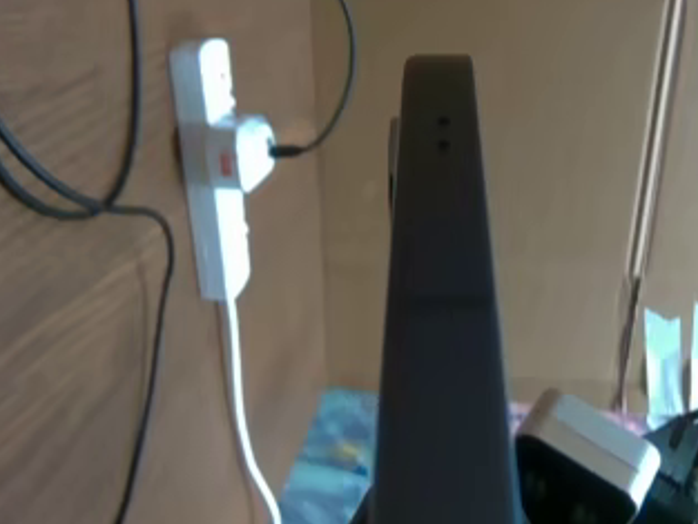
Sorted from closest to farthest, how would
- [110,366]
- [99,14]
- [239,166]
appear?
[99,14] → [110,366] → [239,166]

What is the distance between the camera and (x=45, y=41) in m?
0.40

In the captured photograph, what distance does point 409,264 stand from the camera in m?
0.09

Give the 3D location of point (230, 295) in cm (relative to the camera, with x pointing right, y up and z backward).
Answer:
(-9.6, -2.8, -62.4)

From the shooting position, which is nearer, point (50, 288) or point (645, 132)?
point (50, 288)

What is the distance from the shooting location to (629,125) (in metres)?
0.88

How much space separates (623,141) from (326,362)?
1.713 feet

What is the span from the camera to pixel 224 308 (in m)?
0.67

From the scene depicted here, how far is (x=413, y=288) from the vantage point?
9.0cm

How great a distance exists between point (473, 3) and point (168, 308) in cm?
53.9

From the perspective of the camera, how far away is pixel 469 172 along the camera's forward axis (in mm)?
107

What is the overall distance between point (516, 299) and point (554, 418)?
80.3cm

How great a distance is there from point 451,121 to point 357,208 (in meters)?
0.88

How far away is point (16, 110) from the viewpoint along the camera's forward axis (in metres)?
0.38

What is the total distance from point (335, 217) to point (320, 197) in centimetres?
3.5

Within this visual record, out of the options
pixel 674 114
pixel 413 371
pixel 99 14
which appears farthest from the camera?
pixel 674 114

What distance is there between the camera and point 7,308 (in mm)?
385

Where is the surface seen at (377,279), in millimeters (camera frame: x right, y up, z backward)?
(44, -25, -1032)

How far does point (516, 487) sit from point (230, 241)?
0.55 metres

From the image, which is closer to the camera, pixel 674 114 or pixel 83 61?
pixel 83 61

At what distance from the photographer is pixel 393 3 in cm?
88.3

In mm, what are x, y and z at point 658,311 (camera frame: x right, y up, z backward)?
(434, -69, -967)
